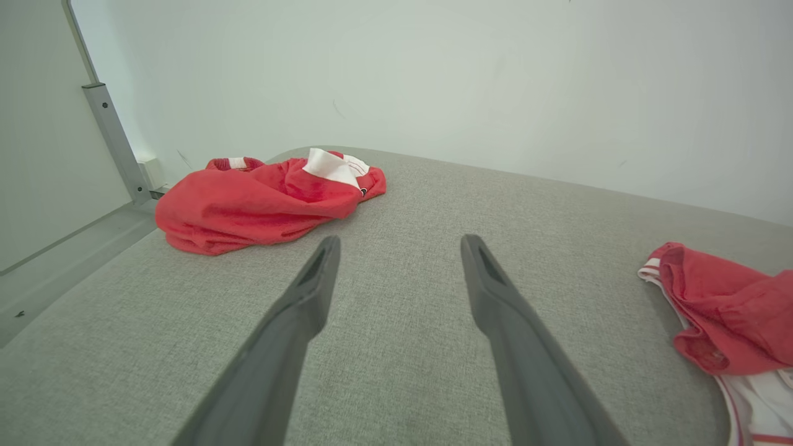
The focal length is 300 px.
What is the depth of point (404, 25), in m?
0.52
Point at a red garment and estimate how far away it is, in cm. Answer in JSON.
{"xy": [243, 203], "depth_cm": 24.3}
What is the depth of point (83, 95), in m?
0.61
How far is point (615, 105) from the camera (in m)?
0.51
